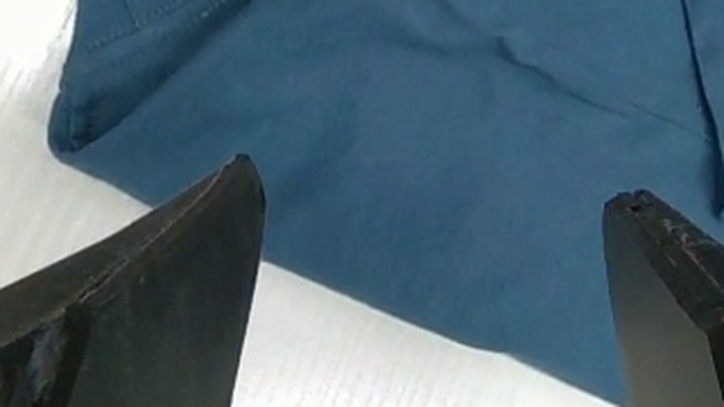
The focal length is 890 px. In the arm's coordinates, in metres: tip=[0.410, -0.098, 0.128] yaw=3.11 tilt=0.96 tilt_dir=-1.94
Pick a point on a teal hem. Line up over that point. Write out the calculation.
Teal hem: pixel (412, 295)
Spot straight below the gripper: (280, 175)
Offset right in the picture ≈ 0.039 m
Offset up in the picture ≈ -0.036 m
Picture right, in the arm's axes = (cos(yaw), sin(yaw)) = (cos(3.11), sin(3.11)) = (-1.000, 0.032)
Picture up, in the arm's axes = (-sin(yaw), cos(yaw)) = (-0.032, -1.000)
Move = offset right * picture right + offset up * picture up = 0.039 * (-1.000, 0.032) + (-0.036) * (-0.032, -1.000) = (-0.038, 0.037) m
Goal = tip + move = (0.410, -0.098) + (-0.038, 0.037) = (0.372, -0.061) m
Length of the move = sqrt((-0.038)^2 + 0.037^2) = 0.053 m
Lined up before the move (within 0.02 m)? 0.053 >= 0.02, so no
